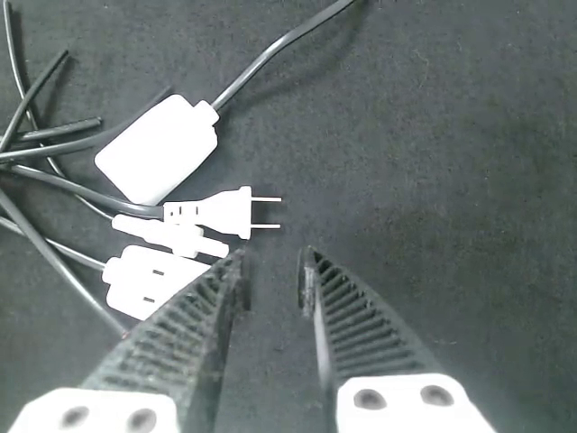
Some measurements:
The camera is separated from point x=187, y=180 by 7.7 inches.
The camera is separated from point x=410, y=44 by 8.3 inches.
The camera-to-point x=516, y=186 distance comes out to 7.9 inches.
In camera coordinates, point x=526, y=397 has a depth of 7.3 inches.
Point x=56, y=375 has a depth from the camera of 7.1 inches.
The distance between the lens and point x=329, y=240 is 7.7 inches.
